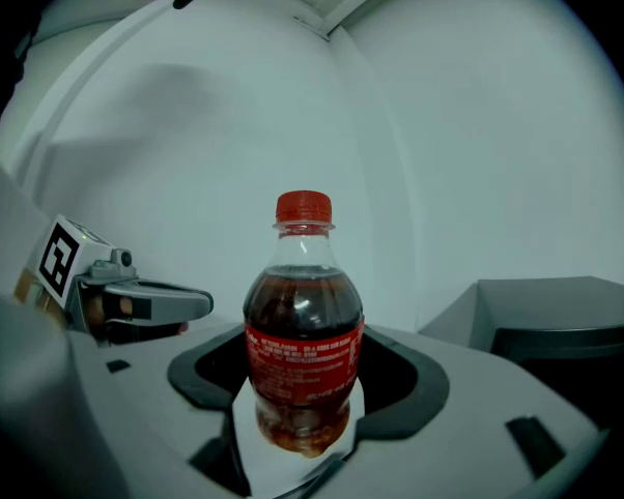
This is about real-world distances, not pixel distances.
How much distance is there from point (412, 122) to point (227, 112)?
1.941 ft

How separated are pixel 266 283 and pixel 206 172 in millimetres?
297

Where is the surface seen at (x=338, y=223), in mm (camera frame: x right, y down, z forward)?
(76, -76, 441)

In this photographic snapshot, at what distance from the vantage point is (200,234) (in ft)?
0.768

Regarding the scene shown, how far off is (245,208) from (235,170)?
0.274ft

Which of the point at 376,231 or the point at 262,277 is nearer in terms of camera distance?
the point at 262,277

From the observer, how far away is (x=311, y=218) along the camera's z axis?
0.069 metres

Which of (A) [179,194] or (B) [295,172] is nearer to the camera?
(A) [179,194]

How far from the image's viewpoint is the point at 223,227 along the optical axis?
25.9cm

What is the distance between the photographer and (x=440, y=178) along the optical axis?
0.386m

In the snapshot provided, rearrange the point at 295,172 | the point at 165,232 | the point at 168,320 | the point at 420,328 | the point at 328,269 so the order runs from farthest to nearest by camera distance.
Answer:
the point at 420,328 > the point at 295,172 > the point at 165,232 > the point at 168,320 > the point at 328,269

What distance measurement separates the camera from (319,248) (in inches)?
2.74

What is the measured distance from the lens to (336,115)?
1.619ft

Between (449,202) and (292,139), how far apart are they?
19.15 inches

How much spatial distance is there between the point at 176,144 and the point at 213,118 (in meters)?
0.102

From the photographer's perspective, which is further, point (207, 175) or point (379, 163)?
point (379, 163)

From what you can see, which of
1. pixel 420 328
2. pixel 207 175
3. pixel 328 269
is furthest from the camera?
pixel 420 328

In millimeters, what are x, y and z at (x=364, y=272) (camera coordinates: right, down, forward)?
(175, 77, 505)

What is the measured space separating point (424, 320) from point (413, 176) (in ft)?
1.580

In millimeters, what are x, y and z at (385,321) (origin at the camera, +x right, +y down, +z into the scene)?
(251, 246, 482)

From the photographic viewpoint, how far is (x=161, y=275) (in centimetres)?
18.9

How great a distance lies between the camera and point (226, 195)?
0.868 ft

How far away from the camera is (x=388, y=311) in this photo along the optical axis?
18.80 inches
